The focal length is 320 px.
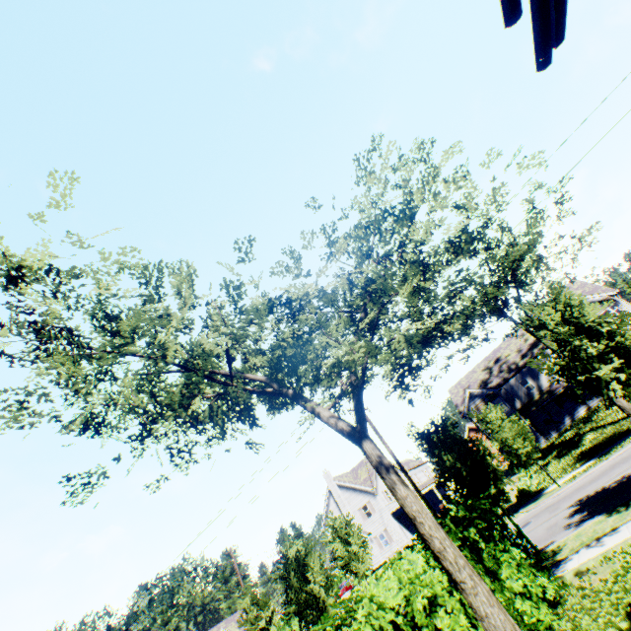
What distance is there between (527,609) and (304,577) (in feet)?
49.4

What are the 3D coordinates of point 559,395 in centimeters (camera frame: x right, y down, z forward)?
(2644, 871, 3419)

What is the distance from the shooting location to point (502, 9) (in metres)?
4.50

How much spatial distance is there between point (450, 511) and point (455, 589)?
4260 millimetres

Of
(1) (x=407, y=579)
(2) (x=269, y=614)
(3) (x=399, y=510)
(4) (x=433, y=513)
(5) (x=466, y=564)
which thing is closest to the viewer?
(1) (x=407, y=579)

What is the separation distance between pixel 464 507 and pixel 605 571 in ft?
12.4

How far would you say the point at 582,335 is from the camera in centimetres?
1166

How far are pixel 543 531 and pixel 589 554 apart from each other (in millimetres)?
6237

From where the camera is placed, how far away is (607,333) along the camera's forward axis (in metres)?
11.2

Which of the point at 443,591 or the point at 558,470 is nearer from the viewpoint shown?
the point at 443,591

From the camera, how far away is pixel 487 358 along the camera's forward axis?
43188mm

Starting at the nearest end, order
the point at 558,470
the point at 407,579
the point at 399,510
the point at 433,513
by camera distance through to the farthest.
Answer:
the point at 407,579, the point at 433,513, the point at 558,470, the point at 399,510

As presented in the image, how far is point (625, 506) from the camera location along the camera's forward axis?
1123 cm

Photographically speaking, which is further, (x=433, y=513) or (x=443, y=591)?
(x=433, y=513)

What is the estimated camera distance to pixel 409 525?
40.5m

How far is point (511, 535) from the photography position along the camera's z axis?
10.3 m

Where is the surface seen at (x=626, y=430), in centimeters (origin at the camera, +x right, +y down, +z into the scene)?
(2081, 769, 2111)

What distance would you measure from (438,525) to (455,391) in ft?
135

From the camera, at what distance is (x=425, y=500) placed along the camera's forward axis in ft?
48.5

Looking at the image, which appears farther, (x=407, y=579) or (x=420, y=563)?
(x=420, y=563)

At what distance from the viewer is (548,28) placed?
4707mm

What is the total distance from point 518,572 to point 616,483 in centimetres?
985

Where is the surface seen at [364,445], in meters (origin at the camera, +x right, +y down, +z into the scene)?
(1.25, 3.33, 8.09)
